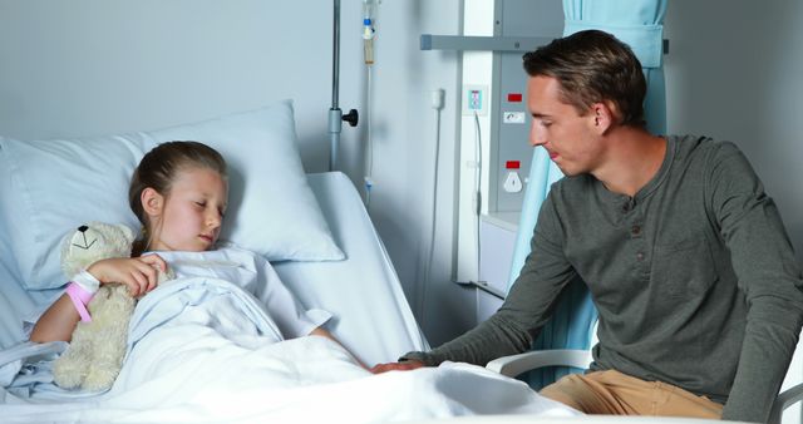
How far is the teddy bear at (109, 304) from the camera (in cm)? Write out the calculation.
Opposite edges: (103, 222), (89, 393)
Physical size: about 33.9 cm
Apparent size = sqrt((103 - 89)^2 + (393 - 222)^2) = 172 px
Focal length: about 1030 px
Distance from the camera = focal length * physical size / apparent size = 1030 * 33.9 / 172 = 203.0 cm
